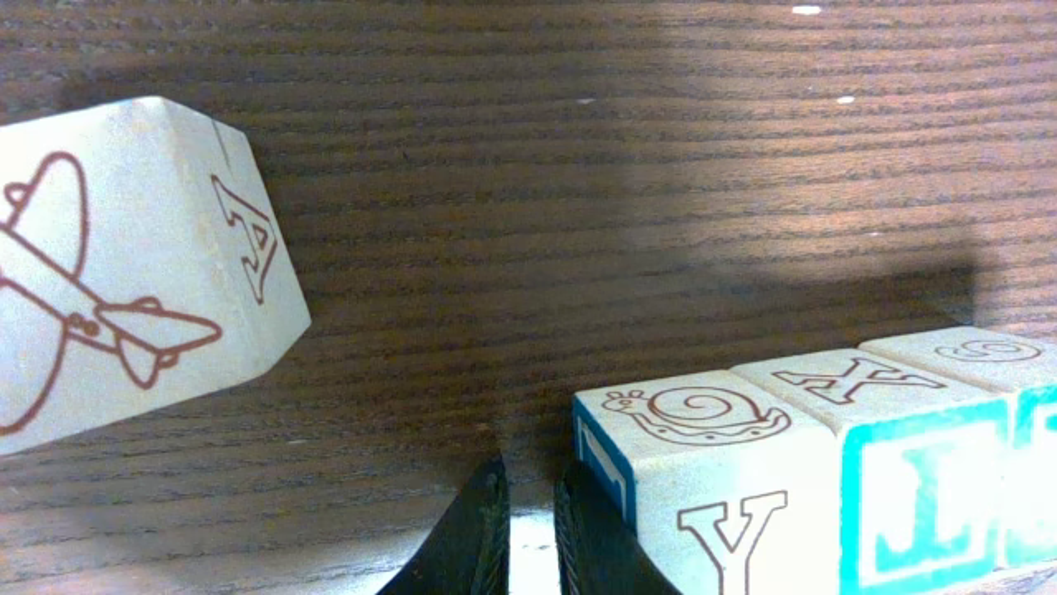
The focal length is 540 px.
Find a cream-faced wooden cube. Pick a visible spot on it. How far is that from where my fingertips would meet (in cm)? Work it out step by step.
Where the fingertips would meet: pixel (526, 487), depth ≈ 9.5 cm
Cream-faced wooden cube: pixel (710, 460), depth ≈ 7.1 cm
Ahead = object depth − fingertip depth = 7.1 − 9.5 = -2.4 cm
Right of the fingertips ≈ 2.5 cm
Down from the fingertips ≈ -1.2 cm
Total distance = √(ahead² + right² + down²) = √((-2.4)² + 2.5² + (-1.2)²) = 3.7 cm
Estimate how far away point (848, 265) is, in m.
0.10
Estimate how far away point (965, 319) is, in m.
0.11
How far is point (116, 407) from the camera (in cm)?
5.5
